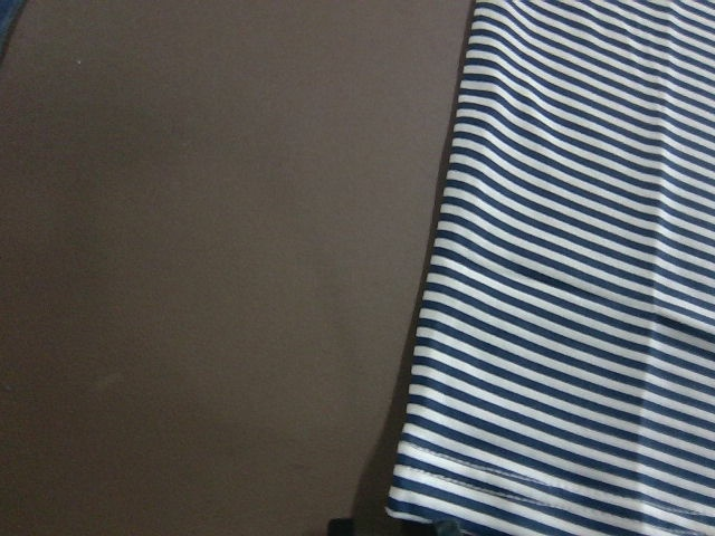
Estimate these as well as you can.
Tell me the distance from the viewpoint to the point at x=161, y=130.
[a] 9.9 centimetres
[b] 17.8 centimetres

b

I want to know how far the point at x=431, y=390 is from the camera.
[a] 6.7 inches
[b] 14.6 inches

a

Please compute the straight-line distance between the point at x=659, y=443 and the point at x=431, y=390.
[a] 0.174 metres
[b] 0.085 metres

b

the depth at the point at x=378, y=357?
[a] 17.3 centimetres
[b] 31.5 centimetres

a

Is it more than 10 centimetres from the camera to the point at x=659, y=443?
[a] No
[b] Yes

b

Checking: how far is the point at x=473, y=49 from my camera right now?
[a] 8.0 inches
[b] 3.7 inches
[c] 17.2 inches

a

